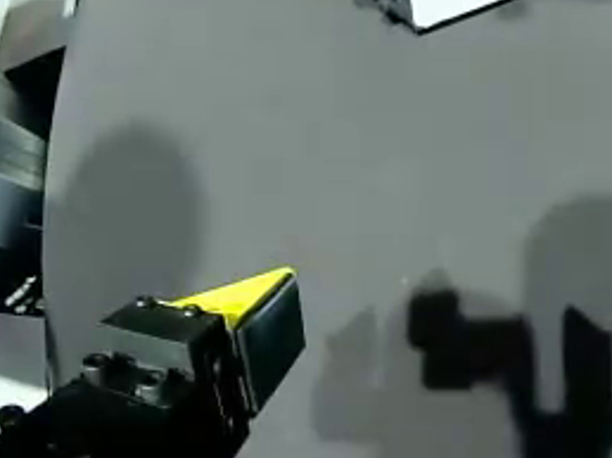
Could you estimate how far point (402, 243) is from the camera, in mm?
Its depth is about 233 mm.
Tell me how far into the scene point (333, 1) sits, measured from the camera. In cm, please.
27.1 cm.
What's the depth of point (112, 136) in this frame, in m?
Point (112, 136) sits about 0.318 m away.
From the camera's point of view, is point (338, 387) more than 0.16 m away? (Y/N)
Y
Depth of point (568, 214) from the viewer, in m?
0.204 m from the camera.
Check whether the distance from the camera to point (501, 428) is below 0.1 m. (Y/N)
N
